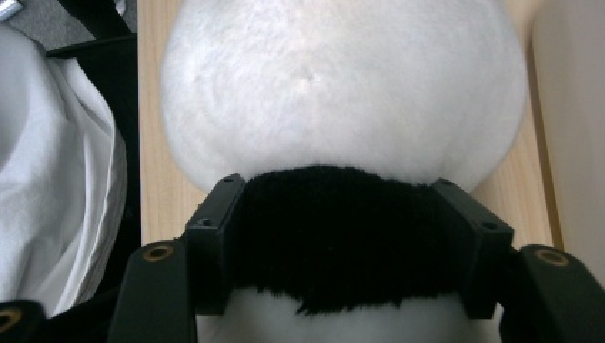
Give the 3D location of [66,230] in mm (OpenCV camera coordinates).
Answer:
(-188, 47, 245)

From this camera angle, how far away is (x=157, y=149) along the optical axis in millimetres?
191

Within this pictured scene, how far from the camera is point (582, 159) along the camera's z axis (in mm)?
170

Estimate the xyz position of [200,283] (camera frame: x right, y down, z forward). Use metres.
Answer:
(-0.022, 0.025, 0.068)

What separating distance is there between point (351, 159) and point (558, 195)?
150 millimetres

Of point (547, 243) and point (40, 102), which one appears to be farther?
point (40, 102)

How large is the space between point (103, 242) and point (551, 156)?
1.063 ft

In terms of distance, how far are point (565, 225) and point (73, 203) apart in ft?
1.11

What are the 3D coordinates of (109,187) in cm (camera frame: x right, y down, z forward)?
(-16.7, 1.4, 26.7)

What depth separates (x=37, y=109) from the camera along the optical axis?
9.67 inches

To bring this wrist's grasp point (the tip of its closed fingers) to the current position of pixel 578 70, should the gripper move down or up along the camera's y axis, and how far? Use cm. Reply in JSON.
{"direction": "up", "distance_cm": 6.4}

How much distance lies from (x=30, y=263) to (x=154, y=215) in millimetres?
127

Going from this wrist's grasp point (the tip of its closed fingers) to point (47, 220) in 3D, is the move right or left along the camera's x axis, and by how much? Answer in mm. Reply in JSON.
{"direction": "left", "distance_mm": 201}

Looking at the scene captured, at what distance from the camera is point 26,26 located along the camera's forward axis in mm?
976

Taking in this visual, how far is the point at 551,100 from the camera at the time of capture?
6.92 inches

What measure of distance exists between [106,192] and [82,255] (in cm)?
5.3

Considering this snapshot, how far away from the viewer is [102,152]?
0.893ft

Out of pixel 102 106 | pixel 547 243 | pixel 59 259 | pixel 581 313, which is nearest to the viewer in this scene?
pixel 581 313

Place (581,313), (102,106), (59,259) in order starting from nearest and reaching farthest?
1. (581,313)
2. (59,259)
3. (102,106)

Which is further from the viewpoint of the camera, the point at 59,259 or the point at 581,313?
the point at 59,259

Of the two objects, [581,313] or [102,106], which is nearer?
[581,313]

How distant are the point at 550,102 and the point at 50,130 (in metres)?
0.35

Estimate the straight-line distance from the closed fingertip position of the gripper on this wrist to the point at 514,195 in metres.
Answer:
0.12

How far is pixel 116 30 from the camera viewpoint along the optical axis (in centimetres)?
45.6

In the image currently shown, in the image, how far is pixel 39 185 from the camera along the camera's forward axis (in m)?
0.23

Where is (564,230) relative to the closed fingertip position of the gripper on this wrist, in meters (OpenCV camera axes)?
(0.133, 0.026, 0.054)

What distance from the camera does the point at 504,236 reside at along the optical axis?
0.213 ft
